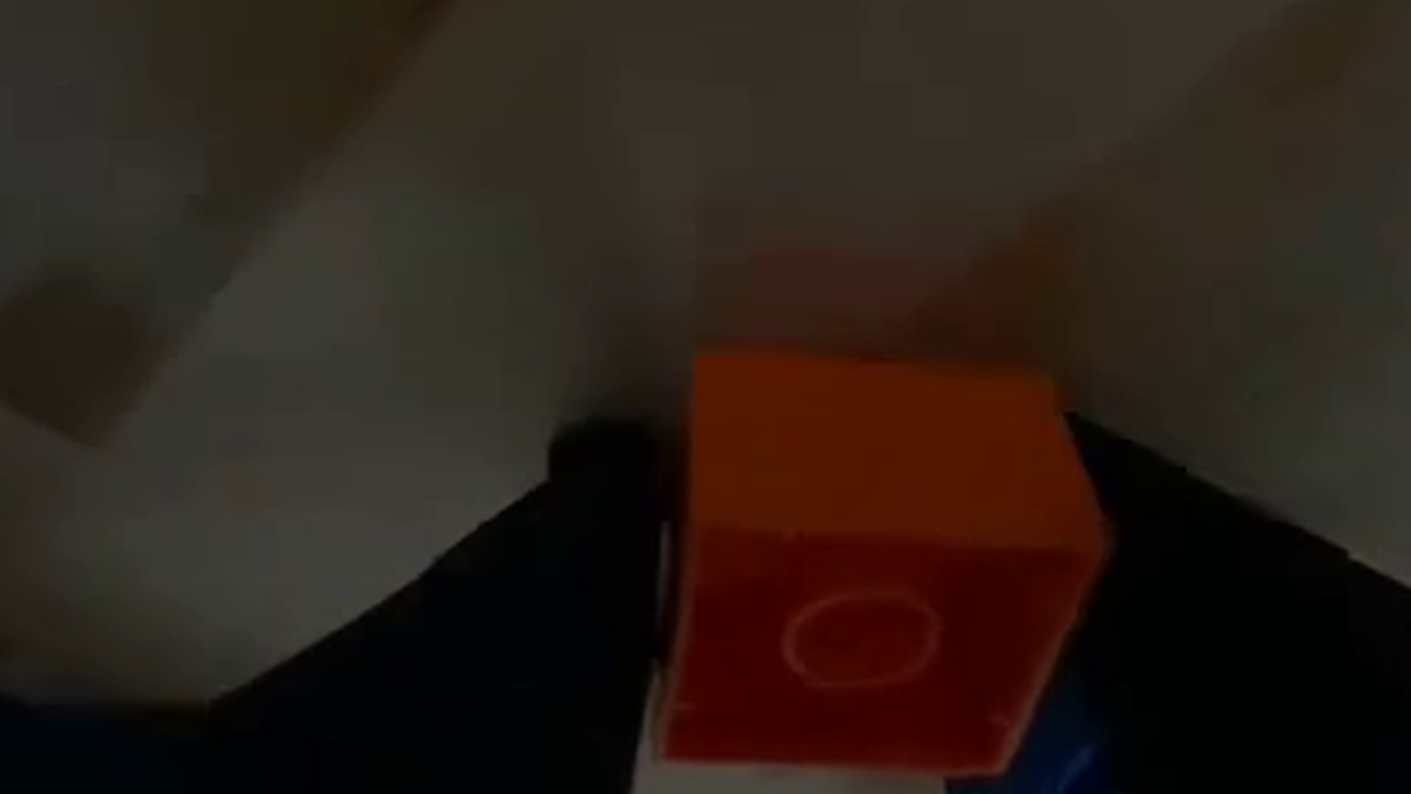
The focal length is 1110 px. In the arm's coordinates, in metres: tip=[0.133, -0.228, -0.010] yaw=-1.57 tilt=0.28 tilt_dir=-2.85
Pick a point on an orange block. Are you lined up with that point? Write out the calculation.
Orange block: pixel (898, 529)
Going straight down, the gripper lands at: (859, 464)
Gap right in the image ≈ -0.002 m
Gap up in the image ≈ 0.017 m (measured in the arm's xy plane; from this camera angle, the point appears below the landing spot)
Image right, in the arm's axes = (cos(yaw), sin(yaw)) = (cos(-1.57), sin(-1.57)) = (0.001, -1.000)
Image up, in the arm's axes = (-sin(yaw), cos(yaw)) = (1.000, 0.001)
Move = gap right × image right + gap up × image up = -0.002 × (0.001, -1.000) + 0.017 × (1.000, 0.001) = (0.017, 0.002) m
Goal = tip + move = (0.133, -0.228) + (0.017, 0.002) = (0.150, -0.226) m
Distance to move = √(0.017² + 0.002²) = 0.017 m
Lined up (within 0.02 m)? 0.017 < 0.02, so yes
